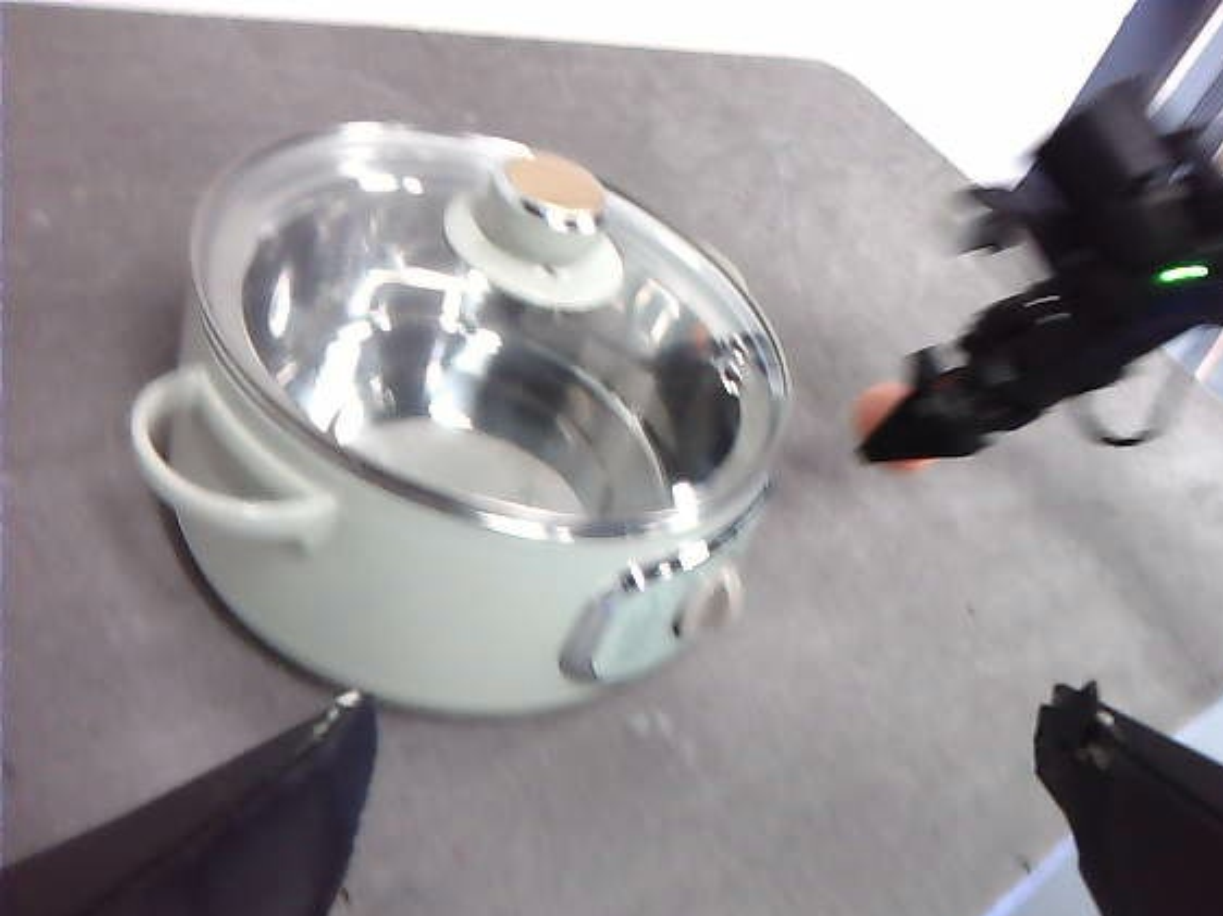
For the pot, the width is 220 mm.
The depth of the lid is 512 mm.
